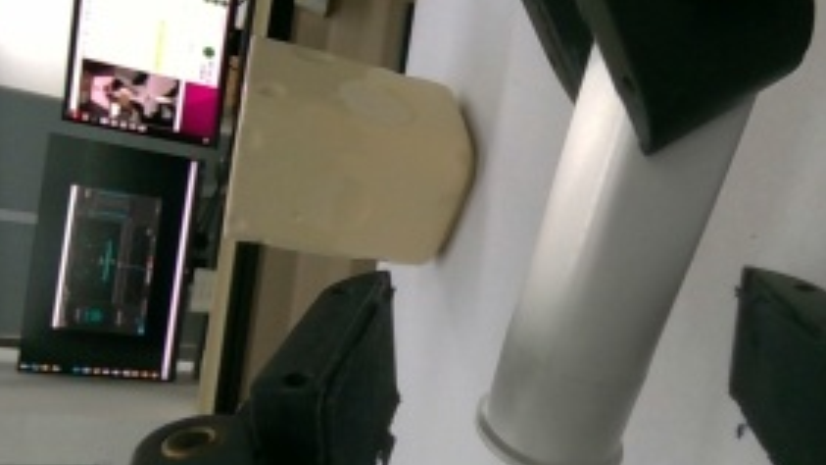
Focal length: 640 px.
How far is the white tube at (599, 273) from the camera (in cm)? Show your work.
Real size ≈ 2.3 cm
Edge pixels: (535, 253), (675, 297)
Size in pixels = √((675 − 535)² + (297 − 253)²) = 147 px
Distance from the camera = focal length × real size ÷ size in pixels = 640 × 2.3 ÷ 147 = 10.0 cm
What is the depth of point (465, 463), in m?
0.284
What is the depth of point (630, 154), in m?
0.089
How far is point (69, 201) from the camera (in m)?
1.616
